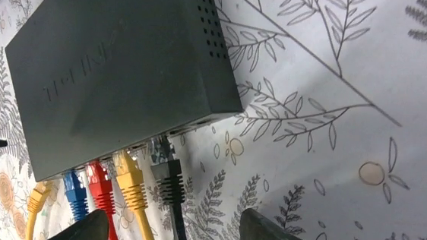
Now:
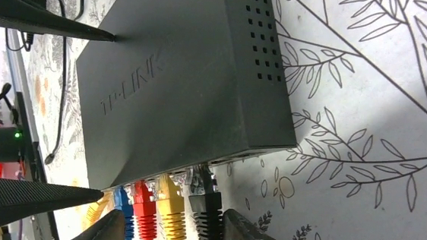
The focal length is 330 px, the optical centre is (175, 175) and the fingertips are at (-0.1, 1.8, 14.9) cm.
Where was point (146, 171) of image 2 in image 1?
[106, 147]
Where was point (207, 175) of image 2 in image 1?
[166, 145]
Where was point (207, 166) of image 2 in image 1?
[165, 137]
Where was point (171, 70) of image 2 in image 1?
[126, 51]
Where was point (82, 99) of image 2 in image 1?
[17, 87]
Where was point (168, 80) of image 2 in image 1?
[124, 61]
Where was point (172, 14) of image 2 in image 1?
[126, 0]
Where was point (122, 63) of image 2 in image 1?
[68, 47]
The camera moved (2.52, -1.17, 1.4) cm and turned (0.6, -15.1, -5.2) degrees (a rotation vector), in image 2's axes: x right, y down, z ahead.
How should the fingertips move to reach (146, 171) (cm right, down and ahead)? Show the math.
Same point in image 1: (106, 147)
Lens distortion: small
With the camera's turn undone = (106, 147) rotated by (-0.6, 15.1, 5.2) degrees = (196, 149)
Disparity in x = 196 - 146 = 50 px
Pixels from centre = 196 - 175 = 21 px
Depth = (focal length * move right - pixels from centre * move ahead) / disparity = (330 * 2.52 - 21 * 1.4) / 50 = (831.6 - 29.4) / 50 = 802.2 / 50 = 16.0 cm
Right of the camera = (x - centre x) * depth / focal length = (146 - 175) * 16.0 / 330 = -1.4 cm
Down from the camera = (y - centre y) * depth / focal length = (171 - 175) * 16.0 / 330 = -0.2 cm
Offset = (right, down, depth) - fingertips = (-1.4, -0.2, 16.0) - (-0.1, 1.8, 14.9) = (-1.3, -2.0, 1.1) cm
Would the fingertips close on that exact spot? no
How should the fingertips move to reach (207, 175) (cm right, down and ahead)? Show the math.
Same point in image 1: (166, 145)
Lens distortion: small
With the camera's turn undone = (166, 145) rotated by (-0.6, 15.1, 5.2) degrees = (257, 151)
Disparity in x = 257 - 207 = 50 px
Pixels from centre = 257 - 175 = 82 px
Depth = (focal length * move right - pixels from centre * move ahead) / disparity = (330 * 2.52 - 82 * 1.4) / 50 = (831.6 - 114.8) / 50 = 716.8 / 50 = 14.3 cm
Right of the camera = (x - centre x) * depth / focal length = (207 - 175) * 14.3 / 330 = 1.4 cm
Down from the camera = (y - centre y) * depth / focal length = (175 - 175) * 14.3 / 330 = 0.0 cm
Offset = (right, down, depth) - fingertips = (1.4, 0.0, 14.3) - (-0.1, 1.8, 14.9) = (1.5, -1.8, -0.6) cm
Would the fingertips close on that exact spot? maybe
